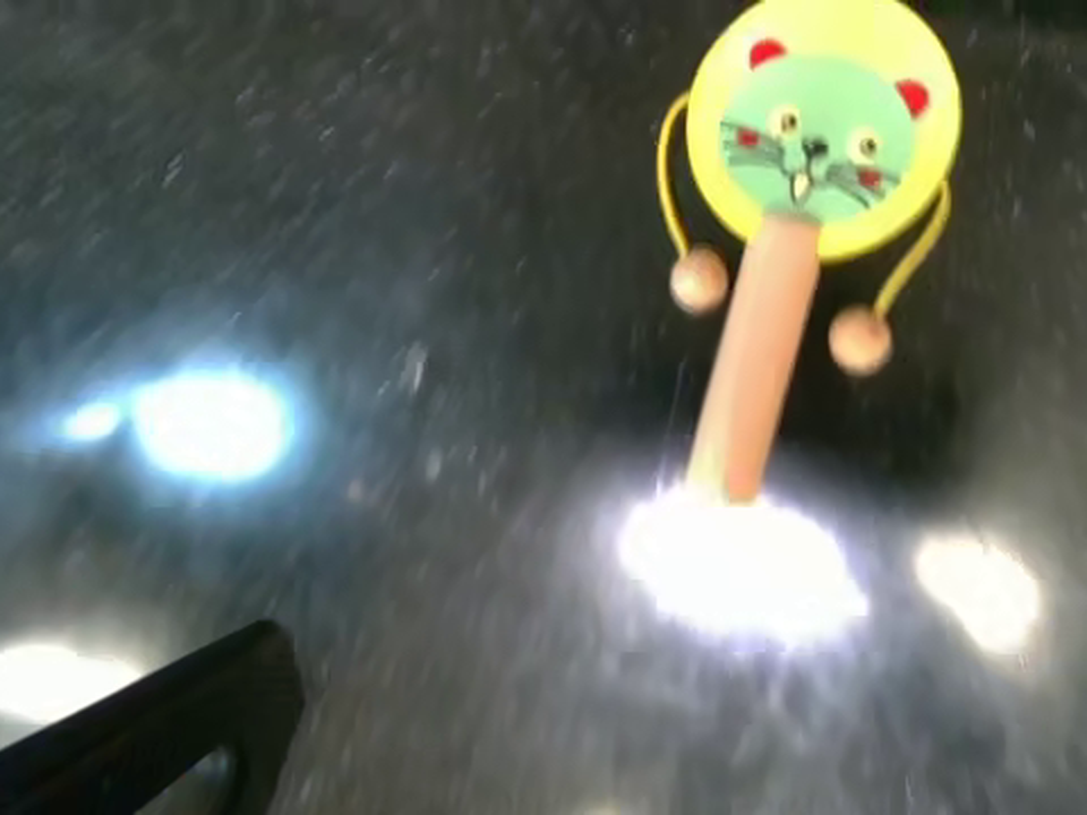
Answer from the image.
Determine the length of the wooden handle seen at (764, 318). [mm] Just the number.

53

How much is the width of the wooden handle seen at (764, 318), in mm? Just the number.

13

